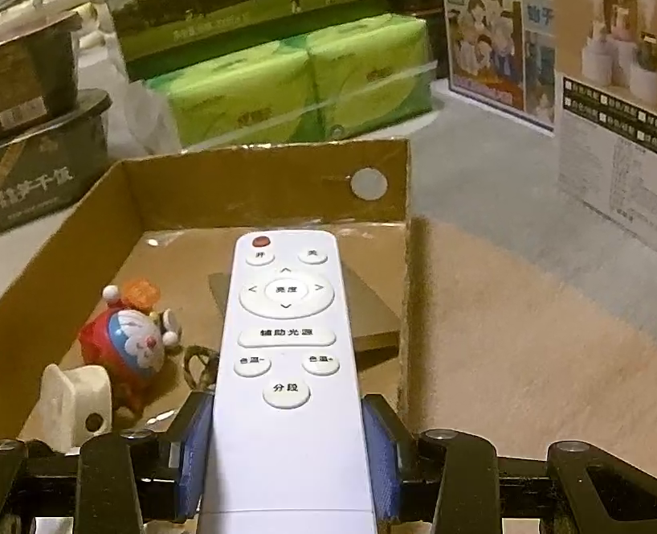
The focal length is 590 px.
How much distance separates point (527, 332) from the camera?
315mm

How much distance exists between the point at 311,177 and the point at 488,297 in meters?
0.147

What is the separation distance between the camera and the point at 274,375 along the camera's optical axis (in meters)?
0.143

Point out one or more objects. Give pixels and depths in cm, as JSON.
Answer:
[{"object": "white remote control", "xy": [288, 351], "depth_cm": 15.0}]

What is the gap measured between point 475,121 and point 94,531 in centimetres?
54.2

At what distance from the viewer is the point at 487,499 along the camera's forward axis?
0.076m

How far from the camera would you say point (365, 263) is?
0.381m

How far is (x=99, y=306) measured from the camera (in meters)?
0.377

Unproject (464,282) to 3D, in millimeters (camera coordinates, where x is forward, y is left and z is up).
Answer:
(358, -82, -9)

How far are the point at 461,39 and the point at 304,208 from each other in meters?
0.285

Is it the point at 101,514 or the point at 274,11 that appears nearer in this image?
the point at 101,514

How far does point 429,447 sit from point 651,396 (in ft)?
0.732

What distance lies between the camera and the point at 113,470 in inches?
3.18

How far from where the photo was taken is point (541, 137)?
0.504 metres

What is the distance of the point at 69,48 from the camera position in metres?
0.482

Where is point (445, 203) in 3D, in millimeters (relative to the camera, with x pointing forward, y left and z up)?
(436, -86, 46)

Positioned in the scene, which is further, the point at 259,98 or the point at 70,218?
the point at 259,98

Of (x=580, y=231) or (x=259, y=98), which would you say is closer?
(x=580, y=231)
